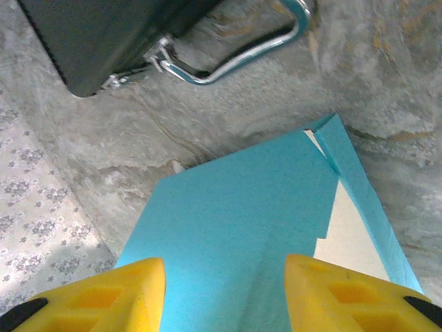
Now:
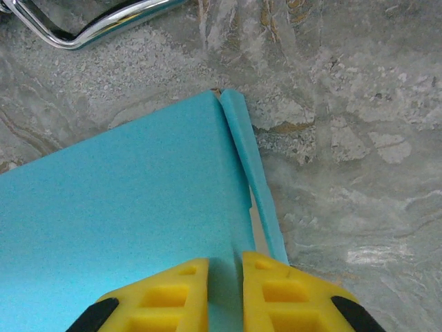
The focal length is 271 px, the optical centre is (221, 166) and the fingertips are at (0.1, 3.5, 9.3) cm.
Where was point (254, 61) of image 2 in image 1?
[368, 80]
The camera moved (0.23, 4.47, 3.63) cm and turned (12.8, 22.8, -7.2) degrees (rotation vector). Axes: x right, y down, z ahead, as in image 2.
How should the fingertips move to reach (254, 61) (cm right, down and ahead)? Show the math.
In image 1: (368, 80)
Lens distortion: small
With the camera's turn undone = (368, 80) rotated by (-12.8, -22.8, 7.2) degrees = (250, 160)
Shift in y = 160 − 61 = 99 px
Pixels from centre = 160 − 166 = -6 px
Depth = (focal length × move down − pixels from centre × move ahead) ÷ shift = (271 × 4.47 − (-6) × 3.63) ÷ 99 = (1211.37 − (-21.78)) ÷ 99 = 1233.15 ÷ 99 = 12.5 cm
Right of the camera = (x − centre x) × depth ÷ focal length = (254 − 221) × 12.5 ÷ 271 = 1.5 cm
Down from the camera = (y − centre y) × depth ÷ focal length = (61 − 166) × 12.5 ÷ 271 = -4.8 cm
From the fingertips = (right, down, depth) − fingertips = (1.5, -4.8, 12.5) − (0.1, 3.5, 9.3) = (1.4, -8.3, 3.2) cm
Between the fingers? no
